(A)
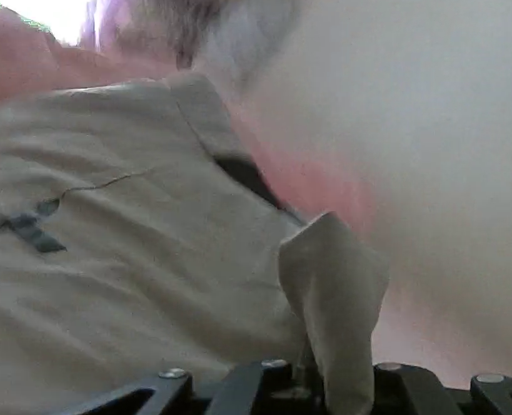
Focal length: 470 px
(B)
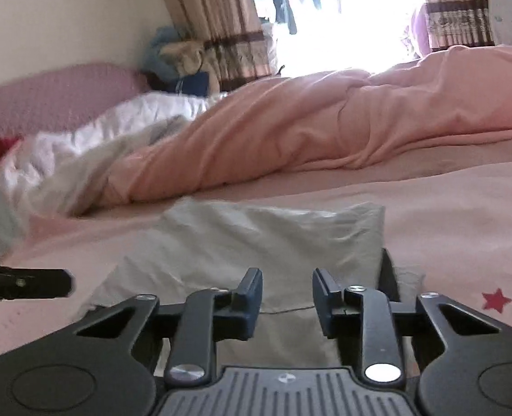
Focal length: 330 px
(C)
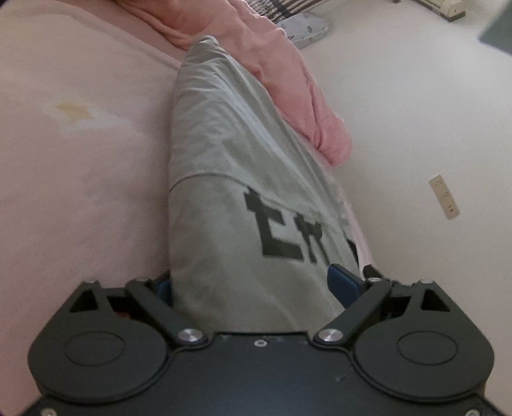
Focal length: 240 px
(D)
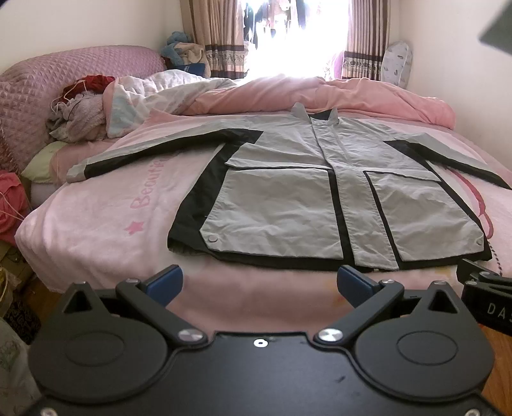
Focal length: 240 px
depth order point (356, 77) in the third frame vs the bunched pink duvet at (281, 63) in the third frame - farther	Point (356, 77) in the third frame.
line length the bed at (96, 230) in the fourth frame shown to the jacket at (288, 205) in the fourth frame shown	1ft.
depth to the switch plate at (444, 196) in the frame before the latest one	3ft.
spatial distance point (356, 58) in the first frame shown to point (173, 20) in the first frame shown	3ft.
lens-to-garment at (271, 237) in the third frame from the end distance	1ft.
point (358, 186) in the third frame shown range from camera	4ft.
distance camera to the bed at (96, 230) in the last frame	1ft.
